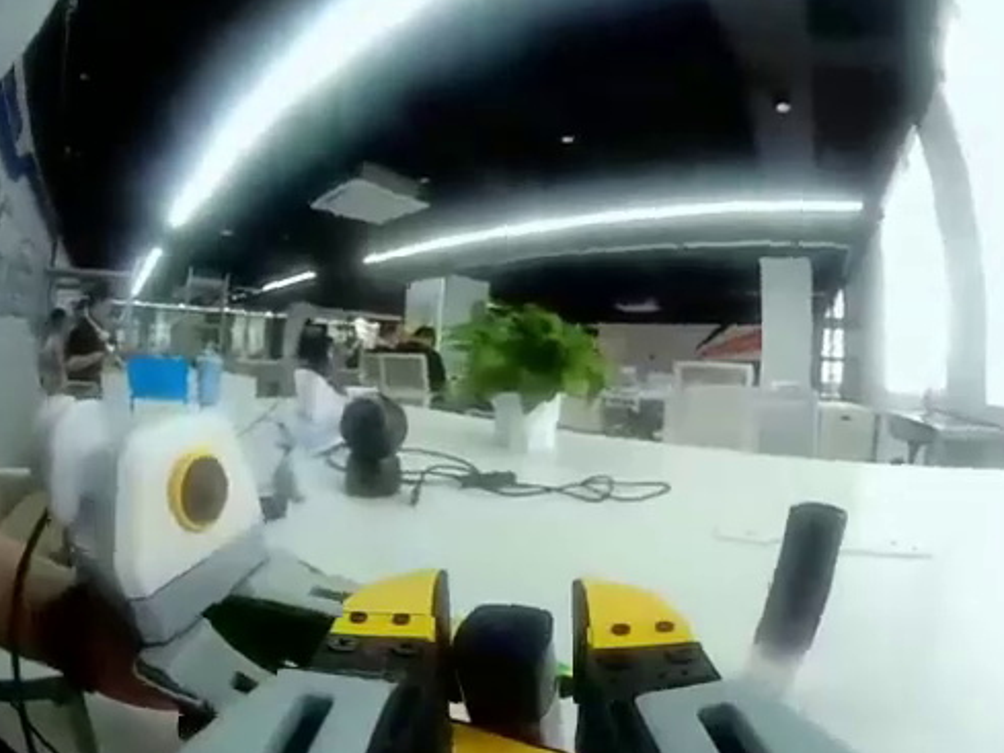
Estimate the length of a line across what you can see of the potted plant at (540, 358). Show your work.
Physical size ~ 24.0 cm
Edges: (487, 400), (579, 328)
Size in pixels = sqrt((579 - 487)**2 + (400 - 328)**2) = 117 px
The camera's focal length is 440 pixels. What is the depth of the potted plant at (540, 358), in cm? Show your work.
Distance = focal length * physical size / size in pixels = 440 * 24.0 / 117 = 90.3 cm
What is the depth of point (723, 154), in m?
2.89
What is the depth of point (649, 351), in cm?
526.7
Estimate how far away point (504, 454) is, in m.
0.90
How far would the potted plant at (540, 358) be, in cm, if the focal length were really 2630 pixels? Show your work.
Distance = focal length * physical size / size in pixels = 2630 * 24.0 / 117 = 539.5 cm
